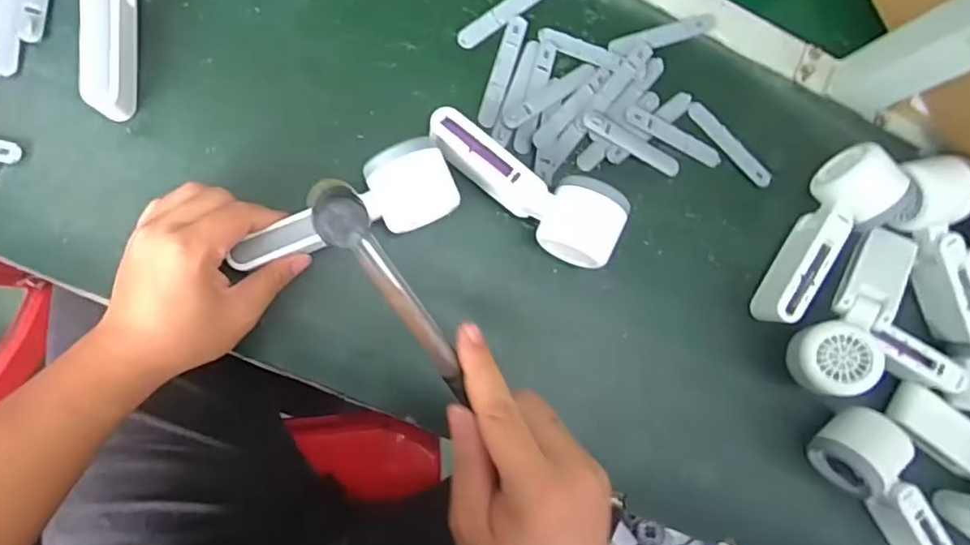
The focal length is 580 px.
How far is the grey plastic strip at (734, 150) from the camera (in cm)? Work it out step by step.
Edge pixels: (690, 104), (769, 185)
True span ≈ 9.9 cm
Span in pixels = √((769 - 690)² + (185 - 104)²) = 113 px
Distance from the camera = focal length × true span / span in pixels = 580 × 9.9 / 113 = 50.8 cm
